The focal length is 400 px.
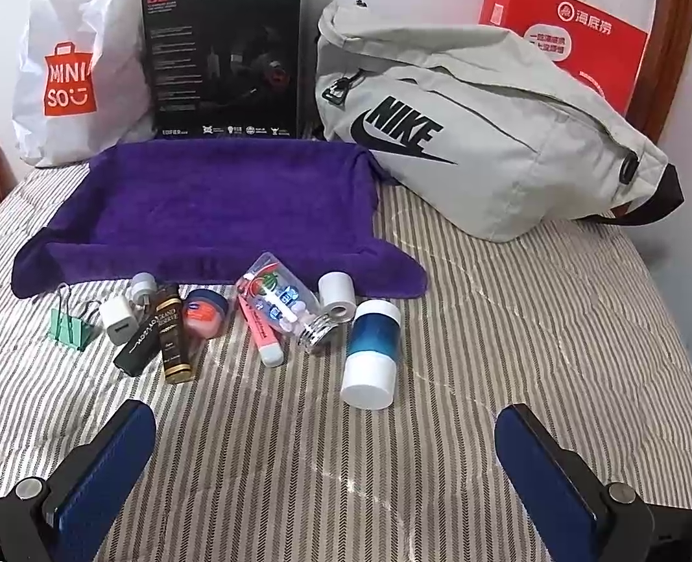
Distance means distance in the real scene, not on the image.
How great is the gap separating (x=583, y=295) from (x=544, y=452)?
0.35 metres

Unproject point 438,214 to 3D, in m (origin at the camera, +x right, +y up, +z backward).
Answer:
(0.104, 0.075, -0.439)

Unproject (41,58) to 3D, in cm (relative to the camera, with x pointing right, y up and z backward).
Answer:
(-40.4, 30.6, -35.7)

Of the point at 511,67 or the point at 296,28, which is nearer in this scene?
the point at 511,67

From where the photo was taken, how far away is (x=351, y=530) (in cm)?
20.9

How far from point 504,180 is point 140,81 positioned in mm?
478

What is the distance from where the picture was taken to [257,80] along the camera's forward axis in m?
0.46

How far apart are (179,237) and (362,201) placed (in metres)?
0.19

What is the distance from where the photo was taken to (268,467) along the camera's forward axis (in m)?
0.23

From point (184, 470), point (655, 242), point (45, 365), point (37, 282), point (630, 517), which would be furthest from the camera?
point (655, 242)

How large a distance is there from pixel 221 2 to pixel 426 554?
22.72 inches

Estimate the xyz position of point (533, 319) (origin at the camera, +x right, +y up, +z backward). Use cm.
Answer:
(17.4, -3.5, -34.1)

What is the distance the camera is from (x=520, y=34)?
39.0cm

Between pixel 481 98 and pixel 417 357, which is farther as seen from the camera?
pixel 481 98

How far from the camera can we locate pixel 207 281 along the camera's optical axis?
13.18 inches

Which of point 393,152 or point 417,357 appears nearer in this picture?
point 417,357

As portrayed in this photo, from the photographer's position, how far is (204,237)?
1.232 ft

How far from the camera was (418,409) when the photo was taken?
0.899 ft

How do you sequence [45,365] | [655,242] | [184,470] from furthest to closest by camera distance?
1. [655,242]
2. [45,365]
3. [184,470]

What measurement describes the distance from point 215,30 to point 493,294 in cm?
44.7

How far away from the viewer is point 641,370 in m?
0.31

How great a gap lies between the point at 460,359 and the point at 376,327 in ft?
0.26

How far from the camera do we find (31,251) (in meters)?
0.29
